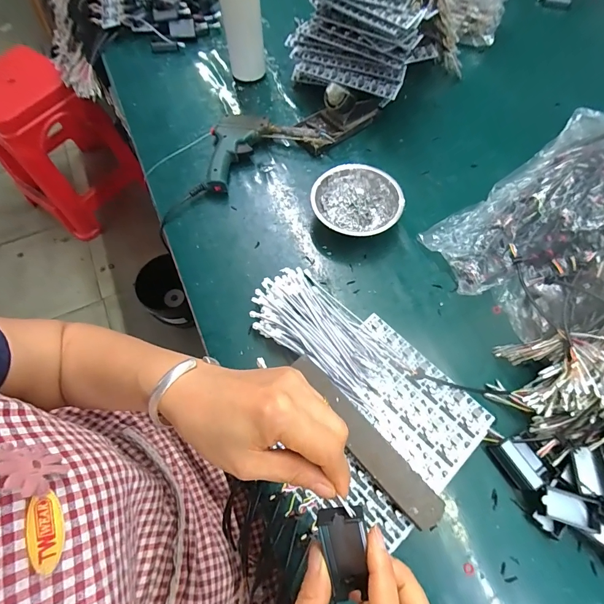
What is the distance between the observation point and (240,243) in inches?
20.81

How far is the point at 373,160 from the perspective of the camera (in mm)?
591

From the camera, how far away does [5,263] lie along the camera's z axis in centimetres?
140.7

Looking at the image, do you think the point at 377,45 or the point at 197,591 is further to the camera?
the point at 377,45

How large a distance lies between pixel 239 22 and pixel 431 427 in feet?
2.881

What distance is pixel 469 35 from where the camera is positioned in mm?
672

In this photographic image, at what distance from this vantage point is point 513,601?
345 mm

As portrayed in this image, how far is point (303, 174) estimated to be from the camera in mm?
587

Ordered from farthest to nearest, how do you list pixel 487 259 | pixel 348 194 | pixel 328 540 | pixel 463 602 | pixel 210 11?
1. pixel 210 11
2. pixel 348 194
3. pixel 487 259
4. pixel 463 602
5. pixel 328 540

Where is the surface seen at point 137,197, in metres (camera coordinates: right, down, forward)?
(-0.675, -0.430, 1.462)

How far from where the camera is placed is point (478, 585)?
351 millimetres

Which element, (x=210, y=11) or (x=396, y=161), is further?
(x=210, y=11)

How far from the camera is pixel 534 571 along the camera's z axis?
356 mm

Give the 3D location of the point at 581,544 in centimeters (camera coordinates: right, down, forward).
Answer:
(28.7, 24.8, 36.5)

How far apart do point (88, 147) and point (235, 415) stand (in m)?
1.767

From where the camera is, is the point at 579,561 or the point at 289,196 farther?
the point at 289,196

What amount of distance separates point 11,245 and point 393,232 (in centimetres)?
155.0

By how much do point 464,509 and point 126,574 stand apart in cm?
32.8

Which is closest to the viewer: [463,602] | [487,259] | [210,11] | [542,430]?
[463,602]

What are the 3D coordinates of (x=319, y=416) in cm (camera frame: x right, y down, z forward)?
(1.1, 7.4, 23.1)

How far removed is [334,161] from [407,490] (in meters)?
0.488

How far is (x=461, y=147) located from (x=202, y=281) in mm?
481

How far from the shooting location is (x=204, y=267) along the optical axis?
1.684 ft
